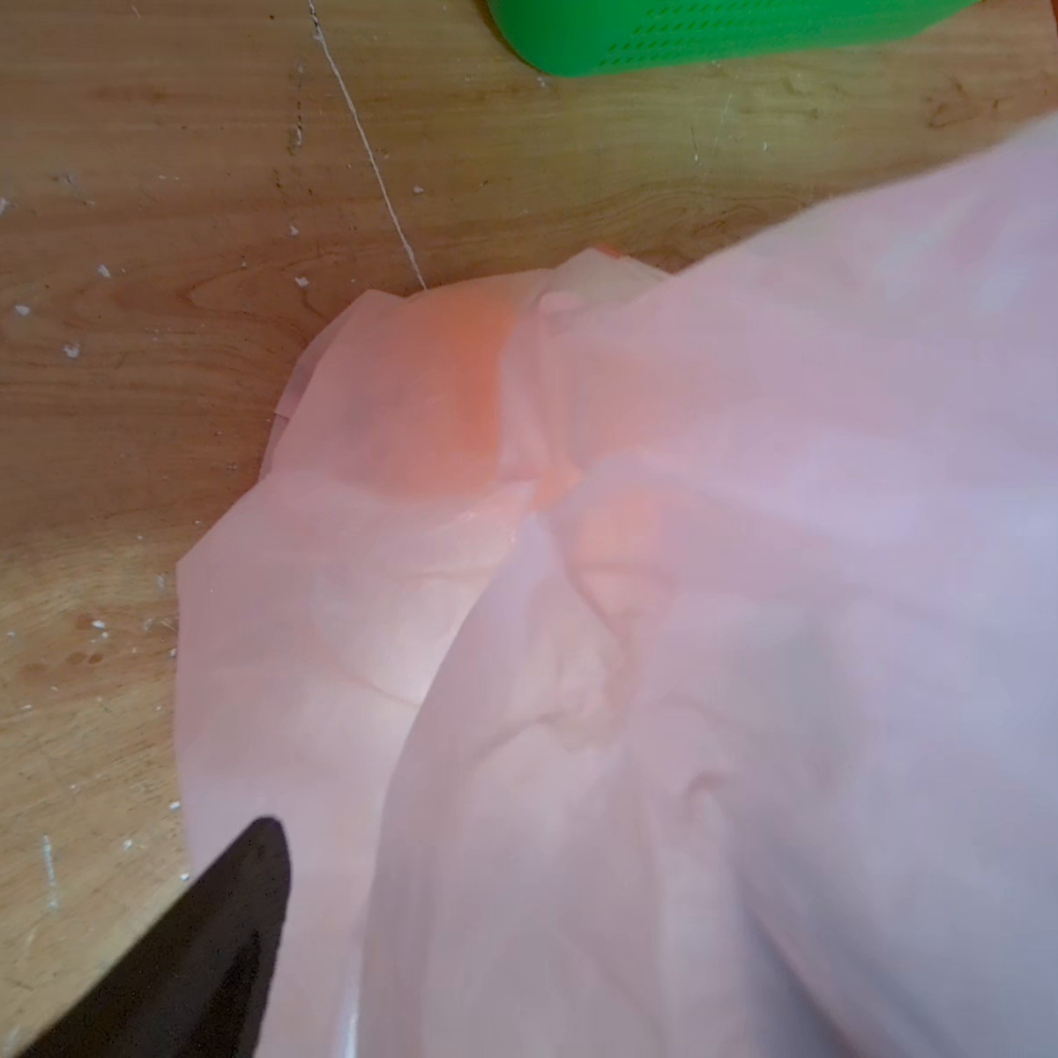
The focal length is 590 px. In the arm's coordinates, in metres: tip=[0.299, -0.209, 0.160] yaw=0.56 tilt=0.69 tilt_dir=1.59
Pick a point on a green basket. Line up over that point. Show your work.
Green basket: pixel (577, 38)
Spot straight below the gripper: (351, 696)
Error right in the picture ≈ 0.077 m
Error up in the picture ≈ 0.248 m
Picture right, in the arm's axes = (cos(yaw), sin(yaw)) = (cos(0.56), sin(0.56)) = (0.847, 0.531)
Picture up, in the arm's axes = (-sin(yaw), cos(yaw)) = (-0.531, 0.847)
Move = error right · picture right + error up · picture up = 0.077 · (0.847, 0.531) + 0.248 · (-0.531, 0.847) = (-0.066, 0.251) m
Target = tip + move = (0.299, -0.209) + (-0.066, 0.251) = (0.233, 0.042) m
Length of the move = √((-0.066)² + 0.251²) = 0.260 m
Already lined up (within 0.02 m)? 0.260 ≥ 0.02, so no
